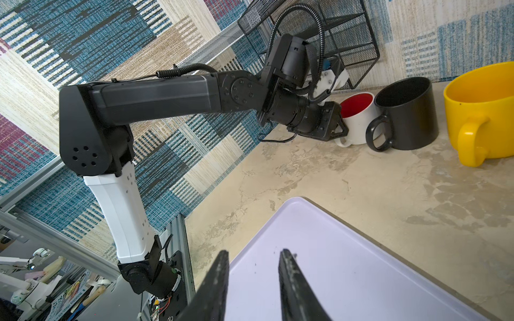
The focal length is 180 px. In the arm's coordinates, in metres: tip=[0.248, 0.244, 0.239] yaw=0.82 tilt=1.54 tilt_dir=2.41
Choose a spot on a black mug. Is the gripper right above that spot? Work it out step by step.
Black mug: at (407, 116)
Spot straight below the gripper: below the picture
Offset right in the picture ≈ 0.219 m
Offset up in the picture ≈ 0.236 m
Picture right, in the arm's axes = (cos(yaw), sin(yaw)) = (cos(0.82), sin(0.82)) = (0.682, 0.731)
Picture up, in the arm's axes = (-sin(yaw), cos(yaw)) = (-0.731, 0.682)
Move = offset right × picture right + offset up × picture up = 0.219 × (0.682, 0.731) + 0.236 × (-0.731, 0.682) = (-0.023, 0.321) m
Goal = tip + move = (0.248, 0.244) + (-0.023, 0.321) = (0.225, 0.565) m
Distance to move = √((-0.023)² + 0.321²) = 0.322 m
Lined up (within 0.02 m)? 0.322 ≥ 0.02, so no
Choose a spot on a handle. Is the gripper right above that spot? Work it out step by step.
Handle: at (466, 137)
Spot straight below the gripper: below the picture
Offset right in the picture ≈ 0.222 m
Offset up in the picture ≈ 0.144 m
Picture right, in the arm's axes = (cos(yaw), sin(yaw)) = (cos(0.82), sin(0.82)) = (0.682, 0.731)
Picture up, in the arm's axes = (-sin(yaw), cos(yaw)) = (-0.731, 0.682)
Move = offset right × picture right + offset up × picture up = 0.222 × (0.682, 0.731) + 0.144 × (-0.731, 0.682) = (0.046, 0.260) m
Goal = tip + move = (0.248, 0.244) + (0.046, 0.260) = (0.294, 0.504) m
Distance to move = √(0.046² + 0.260²) = 0.264 m
Lined up (within 0.02 m)? 0.264 ≥ 0.02, so no
